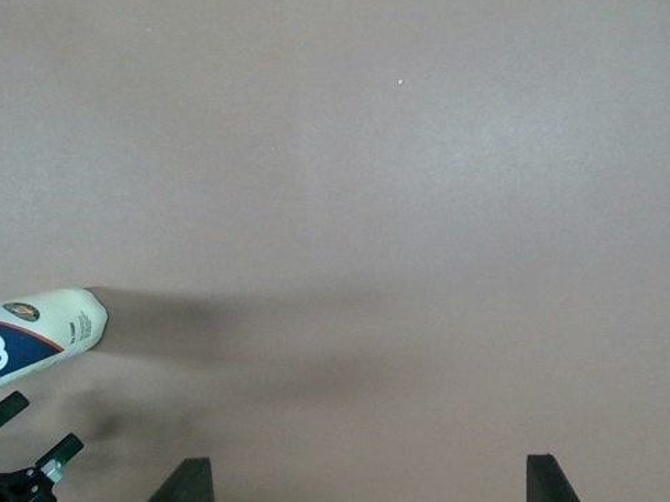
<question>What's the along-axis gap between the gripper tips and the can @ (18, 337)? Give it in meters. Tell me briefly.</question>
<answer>Looks like 0.290 m.</answer>
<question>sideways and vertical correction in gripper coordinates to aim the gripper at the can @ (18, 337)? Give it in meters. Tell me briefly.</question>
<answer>You'd move 0.318 m to the left and 0.030 m down.</answer>
